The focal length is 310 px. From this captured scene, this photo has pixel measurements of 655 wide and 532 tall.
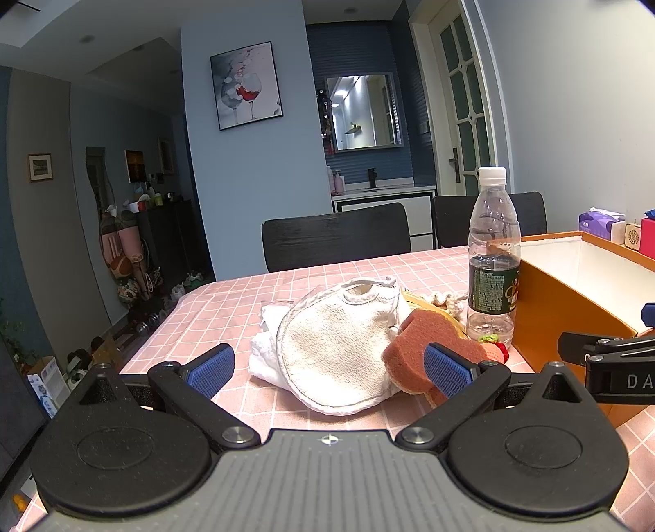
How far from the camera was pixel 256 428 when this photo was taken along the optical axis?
287 mm

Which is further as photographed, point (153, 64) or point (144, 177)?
point (144, 177)

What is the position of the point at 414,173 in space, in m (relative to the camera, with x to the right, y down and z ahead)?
(0.754, -0.880, 2.524)

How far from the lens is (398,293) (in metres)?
0.31

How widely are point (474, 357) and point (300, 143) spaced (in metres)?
1.93

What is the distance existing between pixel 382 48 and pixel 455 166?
4.405ft

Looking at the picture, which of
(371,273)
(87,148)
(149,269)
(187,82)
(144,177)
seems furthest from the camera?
(144,177)

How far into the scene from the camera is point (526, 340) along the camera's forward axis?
311mm

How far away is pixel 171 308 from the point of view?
2.77 metres

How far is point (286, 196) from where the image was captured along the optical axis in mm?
2013

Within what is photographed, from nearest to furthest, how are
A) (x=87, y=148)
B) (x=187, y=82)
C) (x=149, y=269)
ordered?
(x=187, y=82) < (x=87, y=148) < (x=149, y=269)

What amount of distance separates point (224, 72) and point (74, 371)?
7.204ft

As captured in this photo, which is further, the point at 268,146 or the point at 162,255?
the point at 162,255

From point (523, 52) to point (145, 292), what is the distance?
3.30 metres

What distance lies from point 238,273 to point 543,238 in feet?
6.65

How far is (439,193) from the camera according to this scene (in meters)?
2.10

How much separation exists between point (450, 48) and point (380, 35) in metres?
0.95

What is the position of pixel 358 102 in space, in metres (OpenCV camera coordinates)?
(0.256, -1.473, 2.343)

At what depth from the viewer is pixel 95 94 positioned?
1.94 meters

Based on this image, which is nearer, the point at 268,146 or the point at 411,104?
the point at 268,146

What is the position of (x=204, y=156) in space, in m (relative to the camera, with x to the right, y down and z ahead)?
(-0.864, -0.812, 1.896)

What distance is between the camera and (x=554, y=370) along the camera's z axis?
0.08 m

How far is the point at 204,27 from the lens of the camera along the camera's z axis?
1565mm
